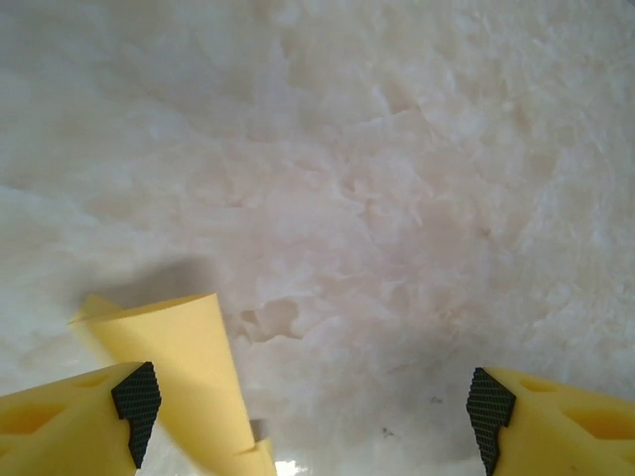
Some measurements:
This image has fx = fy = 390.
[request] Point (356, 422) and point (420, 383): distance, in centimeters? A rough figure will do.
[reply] roughly 6 centimeters
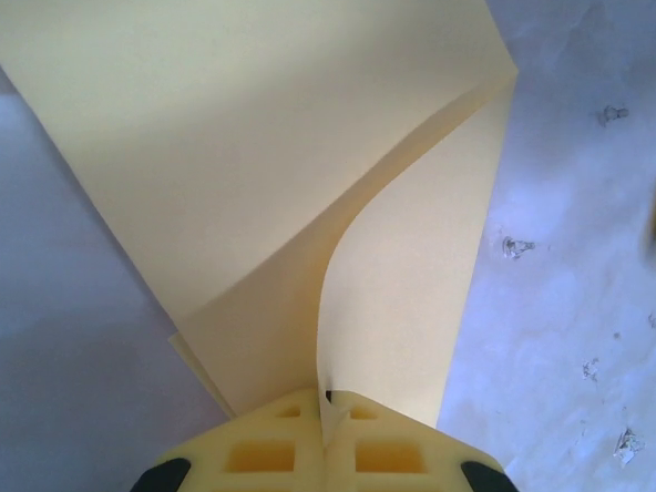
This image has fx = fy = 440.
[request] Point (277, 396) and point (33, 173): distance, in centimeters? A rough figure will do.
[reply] roughly 6 centimeters
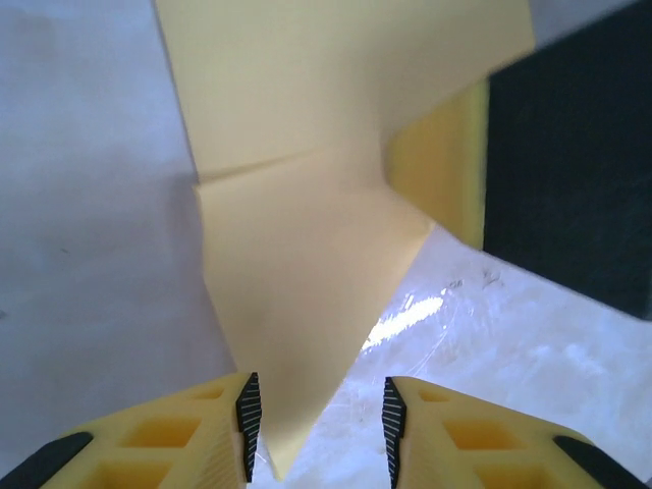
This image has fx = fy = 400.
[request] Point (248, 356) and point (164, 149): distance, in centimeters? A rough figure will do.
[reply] roughly 6 centimeters
